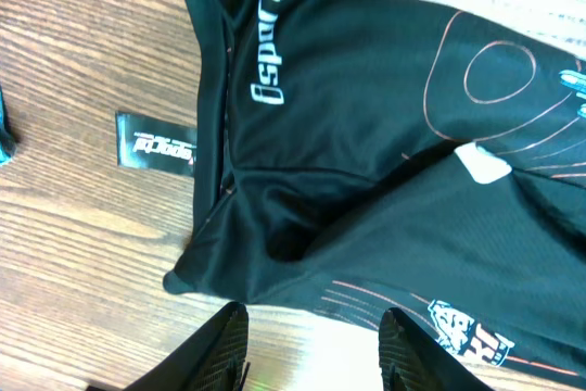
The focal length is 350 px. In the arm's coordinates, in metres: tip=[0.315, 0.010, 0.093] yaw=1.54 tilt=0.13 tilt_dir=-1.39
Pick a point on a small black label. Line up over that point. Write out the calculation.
Small black label: at (156, 142)
Going straight down, the gripper lands at: (338, 177)
Error right in the picture ≈ -0.099 m
Error up in the picture ≈ 0.011 m
Picture right, in the arm's axes = (cos(yaw), sin(yaw)) = (cos(1.54), sin(1.54)) = (0.031, 1.000)
Picture up, in the arm's axes = (-sin(yaw), cos(yaw)) = (-1.000, 0.031)
Move = error right × picture right + error up × picture up = -0.099 × (0.031, 1.000) + 0.011 × (-1.000, 0.031) = (-0.014, -0.099) m
Goal = tip + move = (0.315, 0.010) + (-0.014, -0.099) = (0.301, -0.089) m
Length of the move = √((-0.014)² + (-0.099)²) = 0.100 m
Lined up already (within 0.02 m)? 0.100 ≥ 0.02, so no
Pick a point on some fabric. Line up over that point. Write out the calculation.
Fabric: at (356, 223)
Going straight down, the gripper lands at: (338, 177)
Error right in the picture ≈ 0.010 m
Error up in the picture ≈ -0.021 m
Picture right, in the arm's axes = (cos(yaw), sin(yaw)) = (cos(1.54), sin(1.54)) = (0.031, 1.000)
Picture up, in the arm's axes = (-sin(yaw), cos(yaw)) = (-1.000, 0.031)
Move = error right × picture right + error up × picture up = 0.010 × (0.031, 1.000) + (-0.021) × (-1.000, 0.031) = (0.021, 0.009) m
Goal = tip + move = (0.315, 0.010) + (0.021, 0.009) = (0.336, 0.019) m
Length of the move = √(0.021² + 0.009²) = 0.023 m
Lined up already (within 0.02 m)? 0.023 ≥ 0.02, so no
